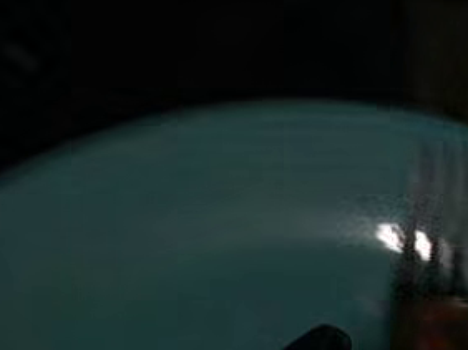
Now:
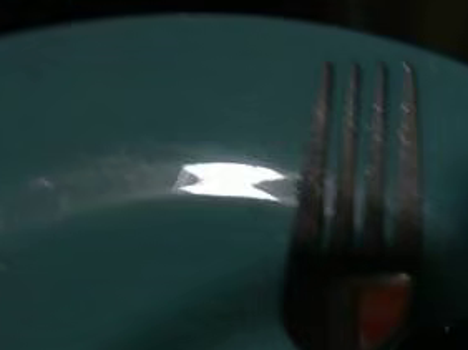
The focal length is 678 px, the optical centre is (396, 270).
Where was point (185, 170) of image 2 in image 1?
[354, 225]
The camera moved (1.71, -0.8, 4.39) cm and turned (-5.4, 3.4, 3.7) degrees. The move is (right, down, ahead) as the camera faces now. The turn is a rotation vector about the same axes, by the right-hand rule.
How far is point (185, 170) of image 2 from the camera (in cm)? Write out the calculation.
In image 1: (354, 225)
Lens distortion: small
Without the rotation = (354, 225) rotated by (5.4, -3.4, -3.7) degrees = (308, 164)
Parallax in x = 308 - 185 = 123 px
Pixels from centre = 308 - 396 = -88 px
Depth = (focal length × move right - pixels from centre × move ahead) / parallax = (678 × 1.71 - (-88) × 4.39) / 123 = (1159.38 - (-386.32)) / 123 = 1545.7 / 123 = 12.6 cm
